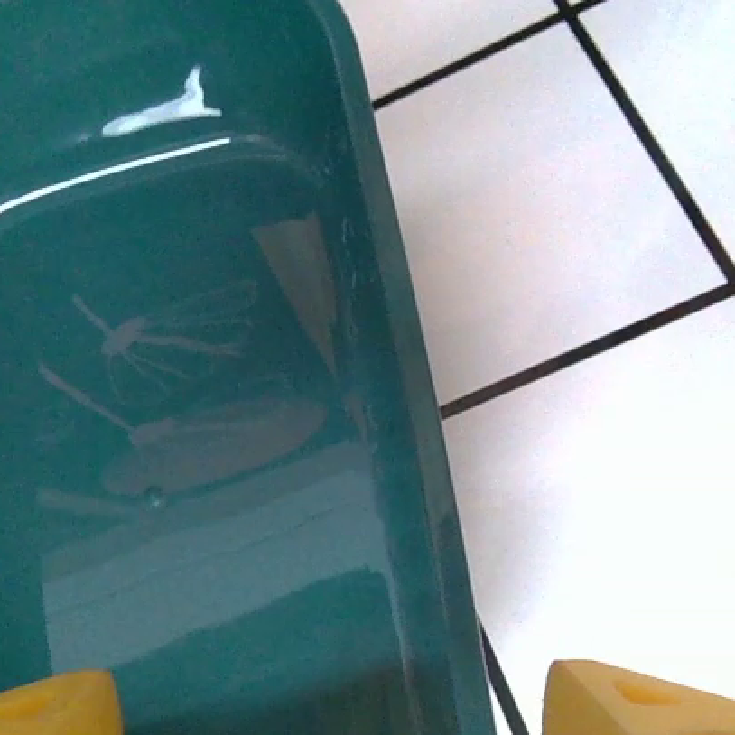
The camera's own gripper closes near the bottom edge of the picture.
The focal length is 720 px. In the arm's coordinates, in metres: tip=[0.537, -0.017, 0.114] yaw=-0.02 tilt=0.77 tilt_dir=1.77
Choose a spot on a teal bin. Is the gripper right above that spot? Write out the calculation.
Teal bin: at (85, 405)
Where the gripper would land: (403, 677)
Gap right in the picture ≈ -0.092 m
Gap up in the picture ≈ 0.081 m
Picture right, in the arm's axes = (cos(yaw), sin(yaw)) = (cos(-0.02), sin(-0.02)) = (1.000, -0.020)
Picture up, in the arm's axes = (-sin(yaw), cos(yaw)) = (0.020, 1.000)
Move = gap right * picture right + gap up * picture up = -0.092 * (1.000, -0.020) + 0.081 * (0.020, 1.000) = (-0.090, 0.083) m
Goal = tip + move = (0.537, -0.017) + (-0.090, 0.083) = (0.447, 0.066) m
Length of the move = sqrt((-0.090)^2 + 0.083^2) = 0.122 m
Lined up (within 0.02 m)? 0.122 >= 0.02, so no
